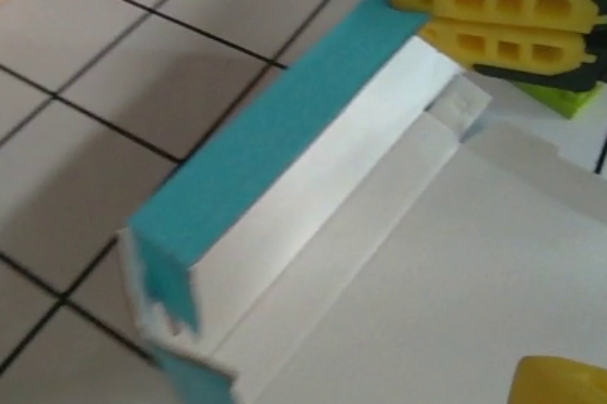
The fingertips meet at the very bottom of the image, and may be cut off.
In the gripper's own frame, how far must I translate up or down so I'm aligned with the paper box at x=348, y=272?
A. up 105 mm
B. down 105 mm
B
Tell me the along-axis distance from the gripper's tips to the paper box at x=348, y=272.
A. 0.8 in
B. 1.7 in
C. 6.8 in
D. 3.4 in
C
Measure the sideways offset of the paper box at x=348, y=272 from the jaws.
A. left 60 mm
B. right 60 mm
B
